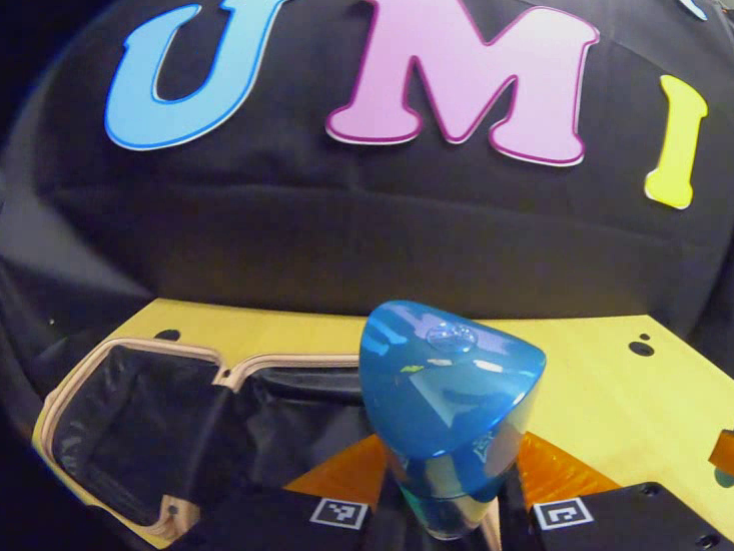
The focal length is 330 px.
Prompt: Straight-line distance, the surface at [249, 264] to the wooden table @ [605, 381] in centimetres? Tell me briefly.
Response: Estimated: 59.4 cm.

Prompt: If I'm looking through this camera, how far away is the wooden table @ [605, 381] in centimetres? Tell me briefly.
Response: 35.8 cm from the camera.

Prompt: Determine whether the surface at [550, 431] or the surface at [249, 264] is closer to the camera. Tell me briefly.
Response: Pretty sure it's the surface at [550, 431].

